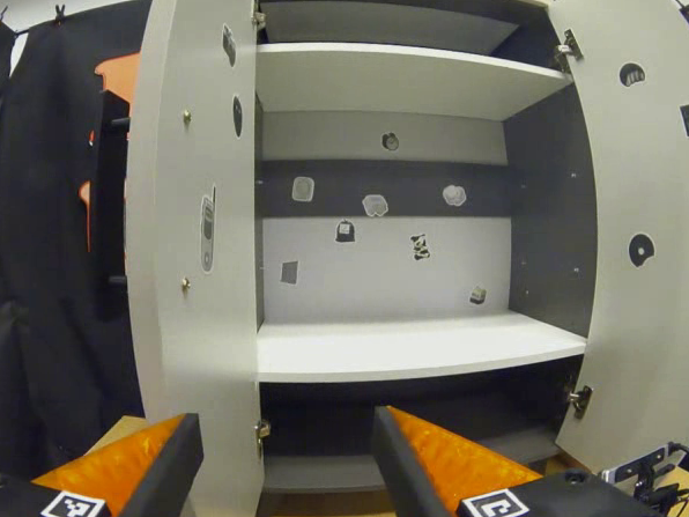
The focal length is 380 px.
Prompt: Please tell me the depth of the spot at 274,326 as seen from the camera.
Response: ~25.5 inches

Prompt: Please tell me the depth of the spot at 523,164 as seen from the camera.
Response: ~25.9 inches

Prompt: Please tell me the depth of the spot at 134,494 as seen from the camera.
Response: ~2.9 inches

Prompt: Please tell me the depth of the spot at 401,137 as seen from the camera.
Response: ~27.7 inches

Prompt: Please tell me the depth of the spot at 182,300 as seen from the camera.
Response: ~6.9 inches

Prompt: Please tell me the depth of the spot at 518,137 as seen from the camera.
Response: ~26.0 inches

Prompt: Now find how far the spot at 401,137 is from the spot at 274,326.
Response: ~19.1 inches

